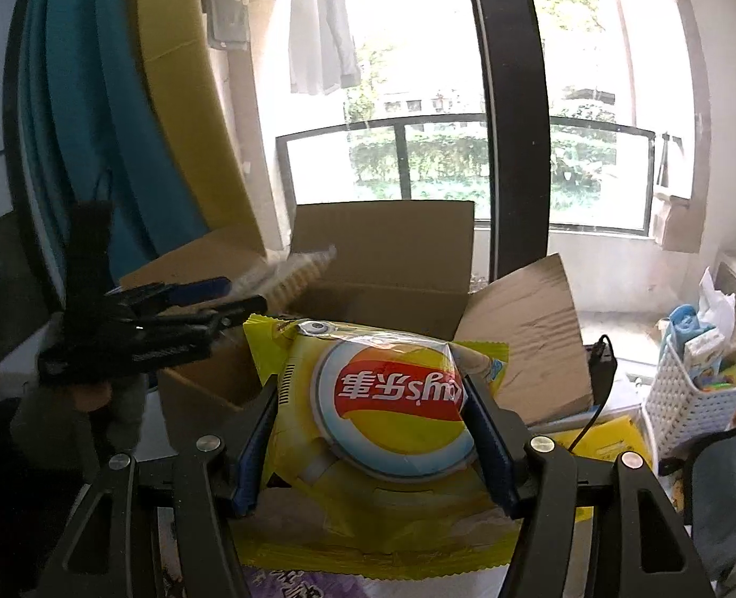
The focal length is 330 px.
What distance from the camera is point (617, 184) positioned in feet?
4.557

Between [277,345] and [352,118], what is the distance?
1.810 meters

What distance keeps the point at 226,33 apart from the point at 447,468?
1667 mm

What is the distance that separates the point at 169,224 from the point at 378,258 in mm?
314

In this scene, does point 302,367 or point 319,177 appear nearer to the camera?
point 302,367

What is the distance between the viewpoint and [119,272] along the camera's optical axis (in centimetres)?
45.4

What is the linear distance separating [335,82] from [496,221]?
2.939 feet

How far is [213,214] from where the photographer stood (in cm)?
41.8

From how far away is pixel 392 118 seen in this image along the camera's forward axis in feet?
5.093

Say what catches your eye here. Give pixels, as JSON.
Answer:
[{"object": "clear packet", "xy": [294, 269]}, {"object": "black cable", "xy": [608, 396]}, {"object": "white perforated basket", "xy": [696, 395]}]

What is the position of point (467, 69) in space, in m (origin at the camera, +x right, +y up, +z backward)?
(0.499, 1.162, -1.310)

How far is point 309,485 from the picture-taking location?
76mm

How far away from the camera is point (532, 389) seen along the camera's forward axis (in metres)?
0.162

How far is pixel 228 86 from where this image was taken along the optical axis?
1.427m

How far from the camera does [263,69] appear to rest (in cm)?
143.8

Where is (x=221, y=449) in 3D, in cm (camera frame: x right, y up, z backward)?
(-3.7, -3.8, -7.0)

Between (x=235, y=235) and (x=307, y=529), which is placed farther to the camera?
(x=235, y=235)

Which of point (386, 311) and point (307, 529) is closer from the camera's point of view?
point (307, 529)
